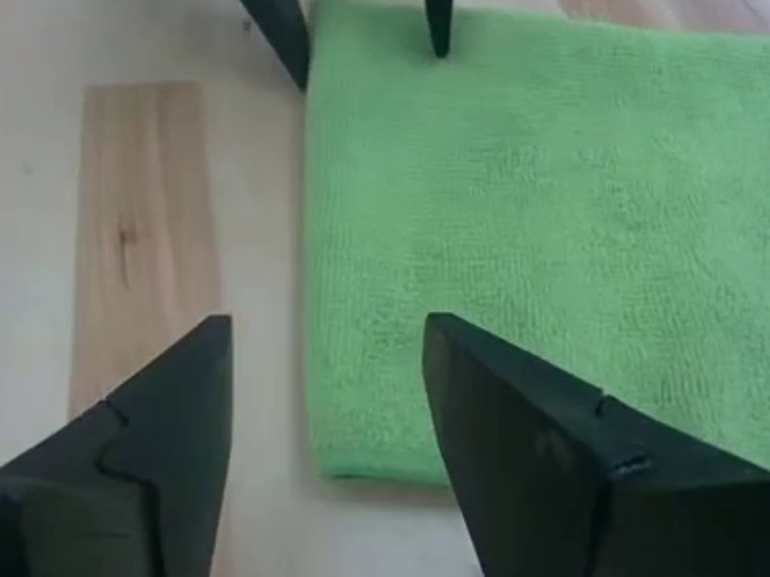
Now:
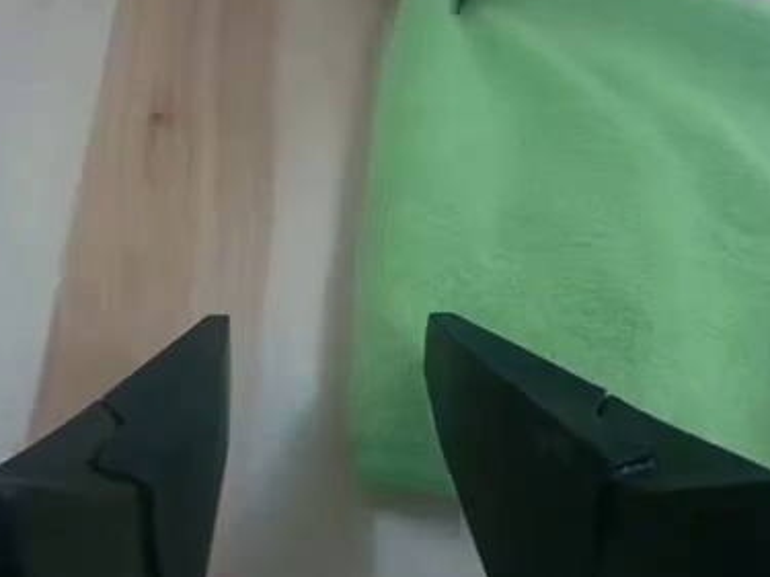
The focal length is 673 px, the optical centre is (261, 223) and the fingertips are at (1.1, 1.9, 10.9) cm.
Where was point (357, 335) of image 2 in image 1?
[303, 375]
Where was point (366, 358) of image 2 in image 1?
[313, 391]
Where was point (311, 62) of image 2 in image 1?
[239, 168]
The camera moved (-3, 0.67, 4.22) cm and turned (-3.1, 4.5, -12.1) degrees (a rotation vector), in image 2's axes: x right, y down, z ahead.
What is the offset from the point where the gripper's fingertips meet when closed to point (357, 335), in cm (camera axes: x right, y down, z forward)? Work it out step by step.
In image 1: (303, 375)
Lens distortion: small
With the camera's turn undone = (303, 375) rotated by (3.1, -4.5, 12.1) degrees = (222, 337)
Disparity in x = 222 - 357 = -135 px
Pixels from centre = 222 - 261 = -39 px
Depth = (focal length * move right - pixels from centre * move ahead) / disparity = (673 * (-3) - (-39) * 4.22) / (-135) = (-2019 - (-164.58)) / (-135) = -1854.42 / (-135) = 13.7 cm
Right of the camera = (x - centre x) * depth / focal length = (357 - 261) * 13.7 / 673 = 2.0 cm
Down from the camera = (y - centre y) * depth / focal length = (335 - 223) * 13.7 / 673 = 2.3 cm
From the fingertips = (right, down, depth) - fingertips = (2.0, 2.3, 13.7) - (1.1, 1.9, 10.9) = (0.9, 0.4, 2.8) cm
Is that point where the fingertips would close? no
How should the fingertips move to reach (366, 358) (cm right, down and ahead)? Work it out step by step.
In image 1: (313, 391)
Lens distortion: small
With the camera's turn undone = (313, 391) rotated by (3.1, -4.5, 12.1) degrees = (228, 354)
Disparity in x = 228 - 366 = -138 px
Pixels from centre = 228 - 261 = -33 px
Depth = (focal length * move right - pixels from centre * move ahead) / disparity = (673 * (-3) - (-33) * 4.22) / (-138) = (-2019 - (-139.26)) / (-138) = -1879.74 / (-138) = 13.6 cm
Right of the camera = (x - centre x) * depth / focal length = (366 - 261) * 13.6 / 673 = 2.1 cm
Down from the camera = (y - centre y) * depth / focal length = (358 - 223) * 13.6 / 673 = 2.7 cm
From the fingertips = (right, down, depth) - fingertips = (2.1, 2.7, 13.6) - (1.1, 1.9, 10.9) = (1.0, 0.8, 2.7) cm
Is that point where the fingertips would close? no
